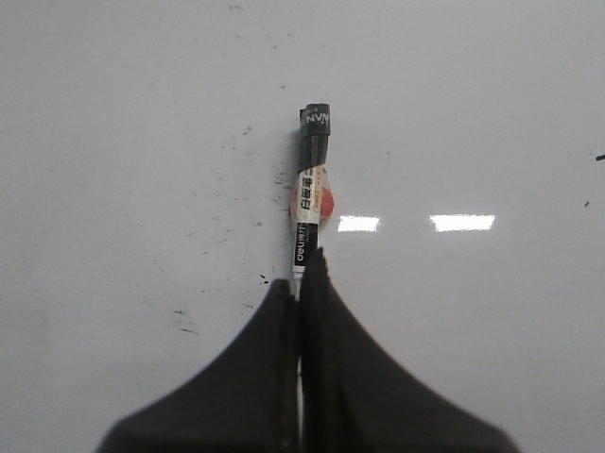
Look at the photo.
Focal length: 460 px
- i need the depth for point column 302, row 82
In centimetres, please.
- 33.7 cm
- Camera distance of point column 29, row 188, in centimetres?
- 32.9 cm
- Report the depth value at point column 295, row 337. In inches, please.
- 4.2 in
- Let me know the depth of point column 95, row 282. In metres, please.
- 0.323 m
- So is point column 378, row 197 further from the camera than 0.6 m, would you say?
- No
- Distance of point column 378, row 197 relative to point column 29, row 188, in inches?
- 9.7 in
